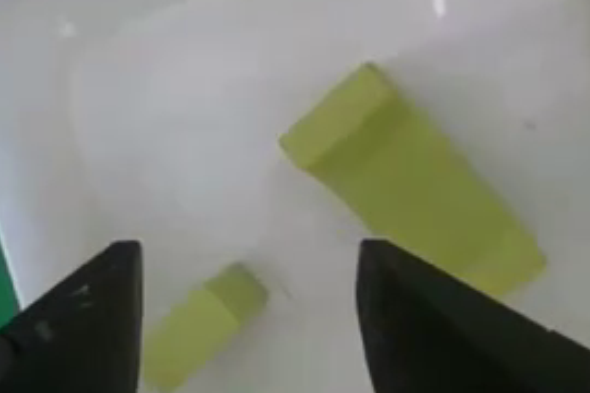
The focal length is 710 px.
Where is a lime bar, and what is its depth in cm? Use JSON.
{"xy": [366, 143], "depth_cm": 17.4}
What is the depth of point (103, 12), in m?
0.204
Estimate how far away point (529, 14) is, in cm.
18.0
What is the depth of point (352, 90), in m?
0.170
